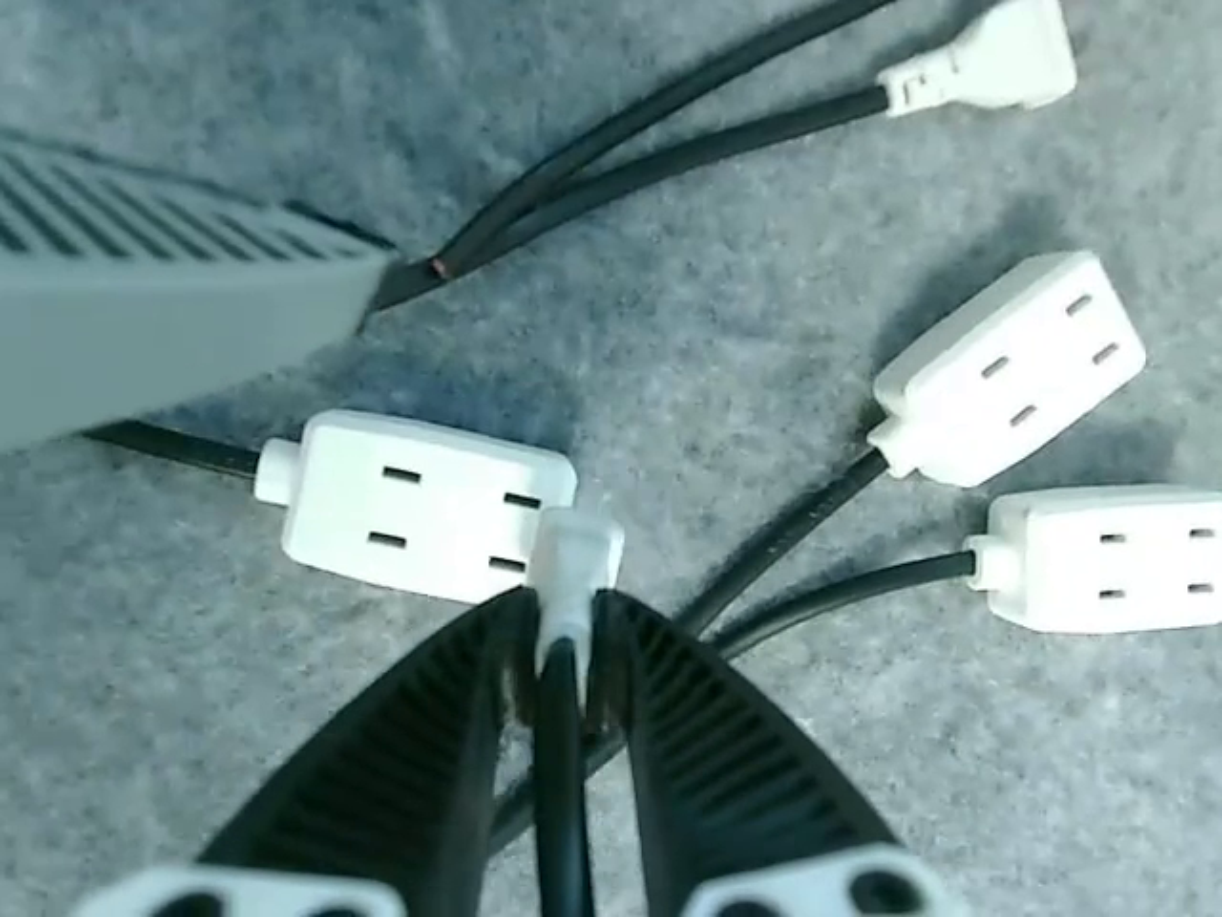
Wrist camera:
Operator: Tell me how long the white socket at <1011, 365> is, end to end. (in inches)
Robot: 2.3 inches
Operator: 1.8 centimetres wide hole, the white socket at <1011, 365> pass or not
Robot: no
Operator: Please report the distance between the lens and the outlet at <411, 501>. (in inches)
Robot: 6.4 inches
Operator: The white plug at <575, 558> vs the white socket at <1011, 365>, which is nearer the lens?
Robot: the white plug
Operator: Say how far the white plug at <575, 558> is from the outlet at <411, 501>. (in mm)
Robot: 40 millimetres
